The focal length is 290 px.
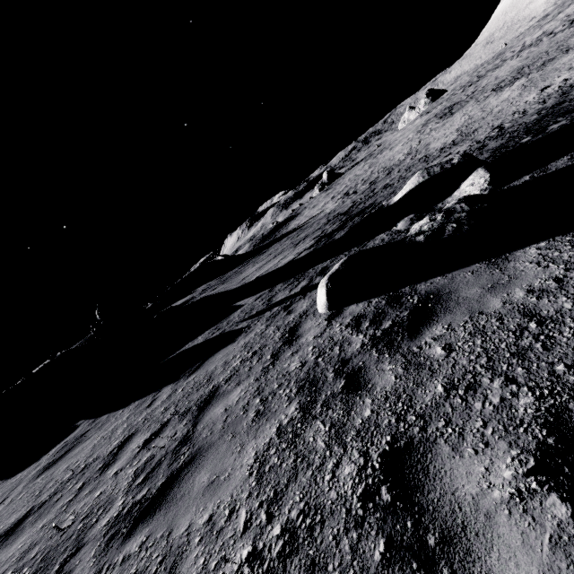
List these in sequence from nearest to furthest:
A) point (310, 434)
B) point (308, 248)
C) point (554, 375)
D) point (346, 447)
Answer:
point (554, 375) < point (346, 447) < point (310, 434) < point (308, 248)

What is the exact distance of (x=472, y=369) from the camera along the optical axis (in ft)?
8.80

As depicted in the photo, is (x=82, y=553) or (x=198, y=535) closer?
(x=198, y=535)

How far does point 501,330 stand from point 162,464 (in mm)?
4809

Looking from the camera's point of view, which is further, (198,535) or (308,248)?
(308,248)

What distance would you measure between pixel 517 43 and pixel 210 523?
113 metres

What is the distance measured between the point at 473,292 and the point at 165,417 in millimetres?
5948

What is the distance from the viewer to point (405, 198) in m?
10.7

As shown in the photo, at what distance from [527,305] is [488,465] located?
1907 mm

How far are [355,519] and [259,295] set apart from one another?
399 inches

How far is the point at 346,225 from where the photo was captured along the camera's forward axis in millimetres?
17078

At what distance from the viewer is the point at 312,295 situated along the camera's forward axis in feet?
25.4

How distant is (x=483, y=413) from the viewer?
7.38 feet

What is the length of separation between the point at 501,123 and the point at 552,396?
23846 mm

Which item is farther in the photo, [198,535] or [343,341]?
[343,341]

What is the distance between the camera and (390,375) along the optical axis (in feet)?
10.6

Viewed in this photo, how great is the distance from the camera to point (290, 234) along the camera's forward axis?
42906 millimetres

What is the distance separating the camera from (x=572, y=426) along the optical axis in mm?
1854

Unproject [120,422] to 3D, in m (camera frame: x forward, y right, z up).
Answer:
(7.15, -4.14, -3.38)

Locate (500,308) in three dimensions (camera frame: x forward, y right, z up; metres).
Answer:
(3.23, 2.40, -0.24)

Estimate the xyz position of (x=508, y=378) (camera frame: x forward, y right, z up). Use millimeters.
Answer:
(2396, 1854, -768)

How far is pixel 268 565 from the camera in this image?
83.8 inches

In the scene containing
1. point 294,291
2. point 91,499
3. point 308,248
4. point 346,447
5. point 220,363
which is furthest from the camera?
point 308,248
